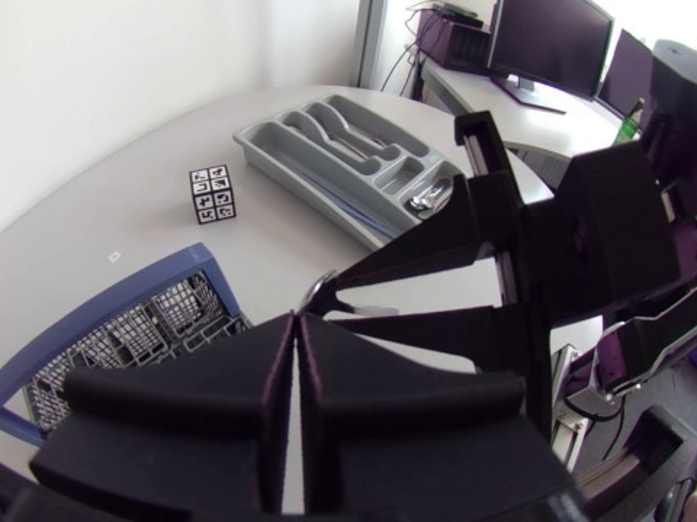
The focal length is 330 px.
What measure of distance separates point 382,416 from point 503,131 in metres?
0.995

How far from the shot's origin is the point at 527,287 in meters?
0.119

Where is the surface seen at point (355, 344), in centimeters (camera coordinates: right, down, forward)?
(0.2, 1.8, 7.1)

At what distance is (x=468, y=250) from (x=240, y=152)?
0.559 metres

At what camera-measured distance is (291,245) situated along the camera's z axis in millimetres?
468

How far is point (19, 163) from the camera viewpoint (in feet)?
1.179

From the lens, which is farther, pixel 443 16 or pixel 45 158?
pixel 443 16

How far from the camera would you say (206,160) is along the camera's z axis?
55.9 centimetres

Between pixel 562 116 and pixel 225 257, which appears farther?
pixel 562 116

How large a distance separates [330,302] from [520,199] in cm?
9.9

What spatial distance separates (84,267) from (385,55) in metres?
1.305

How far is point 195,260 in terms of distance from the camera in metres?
0.186

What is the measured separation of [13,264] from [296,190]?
52.9cm

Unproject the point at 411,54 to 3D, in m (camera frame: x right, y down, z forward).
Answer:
(0.312, -0.895, 1.229)

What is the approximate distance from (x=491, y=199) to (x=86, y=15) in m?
0.679

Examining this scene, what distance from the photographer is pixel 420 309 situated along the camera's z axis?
1.436 ft

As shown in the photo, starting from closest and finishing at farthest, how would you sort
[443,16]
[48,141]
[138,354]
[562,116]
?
[138,354]
[48,141]
[443,16]
[562,116]

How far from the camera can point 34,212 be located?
41.4 centimetres

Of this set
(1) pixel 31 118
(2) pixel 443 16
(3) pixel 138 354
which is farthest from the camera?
(2) pixel 443 16

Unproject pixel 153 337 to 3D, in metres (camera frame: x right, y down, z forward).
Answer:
(-0.156, 0.066, 0.230)

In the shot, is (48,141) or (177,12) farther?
(177,12)

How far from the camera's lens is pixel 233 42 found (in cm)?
65.3

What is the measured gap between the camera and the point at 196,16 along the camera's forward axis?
1.707 feet
